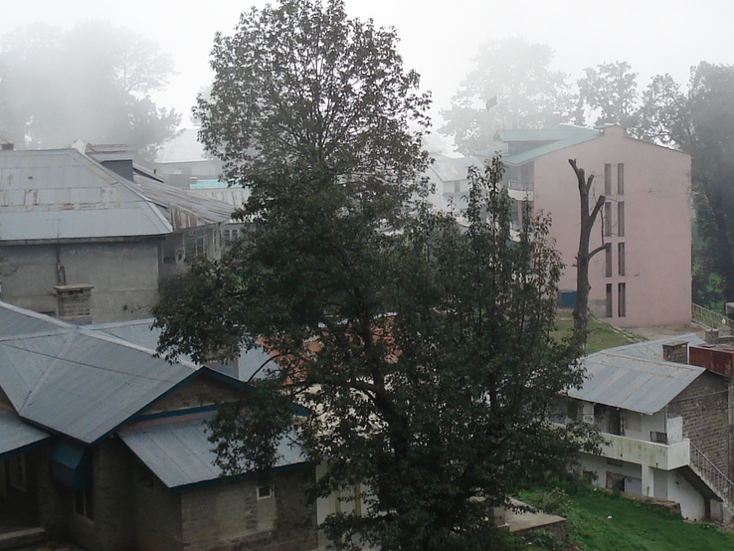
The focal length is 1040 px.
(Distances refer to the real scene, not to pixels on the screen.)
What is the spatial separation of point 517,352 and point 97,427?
1038 centimetres

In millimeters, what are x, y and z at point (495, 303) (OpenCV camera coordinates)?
(1982, 437, 15871)

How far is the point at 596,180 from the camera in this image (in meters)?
56.2

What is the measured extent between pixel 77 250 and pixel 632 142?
29.7 m

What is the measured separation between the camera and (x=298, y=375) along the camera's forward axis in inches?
661

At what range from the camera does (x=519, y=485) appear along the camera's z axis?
51.5 feet

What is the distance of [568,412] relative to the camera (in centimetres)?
1608

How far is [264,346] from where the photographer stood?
52.9ft

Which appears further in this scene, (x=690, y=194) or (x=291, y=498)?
(x=690, y=194)

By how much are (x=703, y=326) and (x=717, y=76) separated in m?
19.6

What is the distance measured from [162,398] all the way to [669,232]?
136ft

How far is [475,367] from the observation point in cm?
1538

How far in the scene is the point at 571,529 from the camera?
24.6 metres

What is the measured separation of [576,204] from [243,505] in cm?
3923

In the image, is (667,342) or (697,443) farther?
(667,342)

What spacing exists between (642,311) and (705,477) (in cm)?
2880

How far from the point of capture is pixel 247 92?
2892cm

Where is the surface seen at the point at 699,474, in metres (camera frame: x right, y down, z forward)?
(9.75, 5.90, 29.69)

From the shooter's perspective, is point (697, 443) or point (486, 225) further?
point (697, 443)

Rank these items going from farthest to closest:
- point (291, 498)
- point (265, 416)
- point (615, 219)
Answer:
point (615, 219) > point (291, 498) > point (265, 416)

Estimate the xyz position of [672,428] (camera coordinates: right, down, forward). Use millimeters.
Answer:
(8825, 4447, 29295)

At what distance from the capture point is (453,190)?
220 ft

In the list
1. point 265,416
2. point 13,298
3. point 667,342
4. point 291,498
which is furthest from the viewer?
point 13,298
